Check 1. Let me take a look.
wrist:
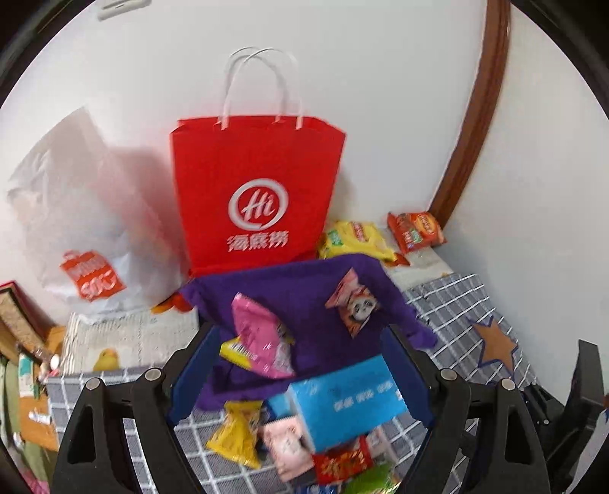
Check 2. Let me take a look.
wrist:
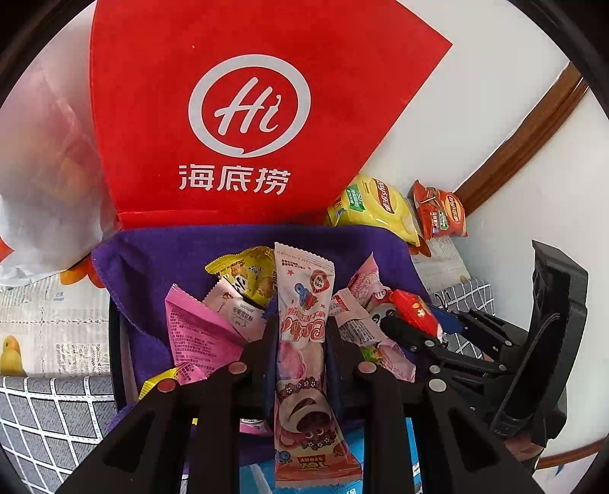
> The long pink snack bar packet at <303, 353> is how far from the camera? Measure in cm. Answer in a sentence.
The range from the camera to the long pink snack bar packet at <303, 353> is 9.6 cm.
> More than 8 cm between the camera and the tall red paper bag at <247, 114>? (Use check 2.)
yes
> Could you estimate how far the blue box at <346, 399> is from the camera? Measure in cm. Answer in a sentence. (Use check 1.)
The blue box at <346, 399> has a depth from the camera of 22.8 cm.
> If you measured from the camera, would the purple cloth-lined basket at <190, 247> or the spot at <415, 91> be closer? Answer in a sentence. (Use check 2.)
The nearer to the camera, of the purple cloth-lined basket at <190, 247> and the spot at <415, 91>, is the spot at <415, 91>.
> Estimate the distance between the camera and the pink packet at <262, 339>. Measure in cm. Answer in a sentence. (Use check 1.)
The range from the camera to the pink packet at <262, 339> is 27.1 cm.
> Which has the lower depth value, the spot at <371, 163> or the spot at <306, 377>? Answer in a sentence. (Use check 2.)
Between the spot at <371, 163> and the spot at <306, 377>, the one that comes first in depth is the spot at <306, 377>.
